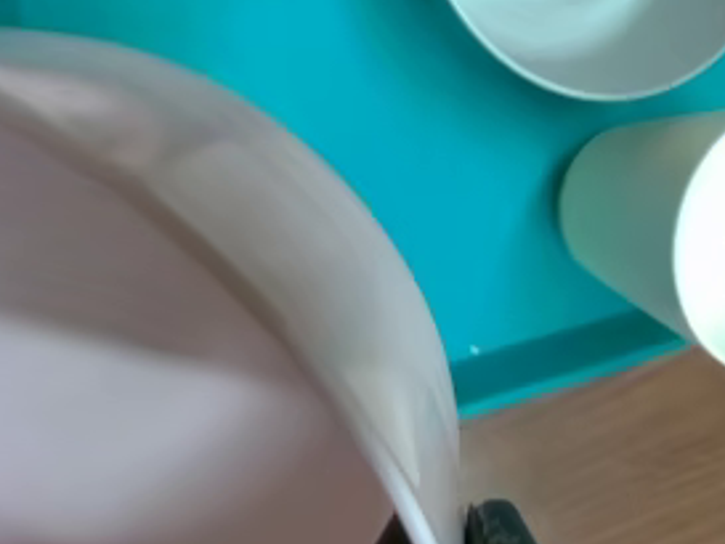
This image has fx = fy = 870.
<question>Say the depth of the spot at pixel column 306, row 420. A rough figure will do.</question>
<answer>Roughly 124 millimeters.</answer>
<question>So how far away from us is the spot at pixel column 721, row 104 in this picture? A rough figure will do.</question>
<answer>It's 304 millimeters away.</answer>
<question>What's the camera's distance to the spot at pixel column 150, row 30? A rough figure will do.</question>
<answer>It's 251 millimeters away.</answer>
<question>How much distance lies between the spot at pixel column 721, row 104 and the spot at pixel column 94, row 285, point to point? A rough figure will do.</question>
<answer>The distance is about 254 millimeters.</answer>
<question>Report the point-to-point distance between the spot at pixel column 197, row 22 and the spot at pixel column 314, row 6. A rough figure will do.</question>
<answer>Roughly 35 millimeters in a straight line.</answer>
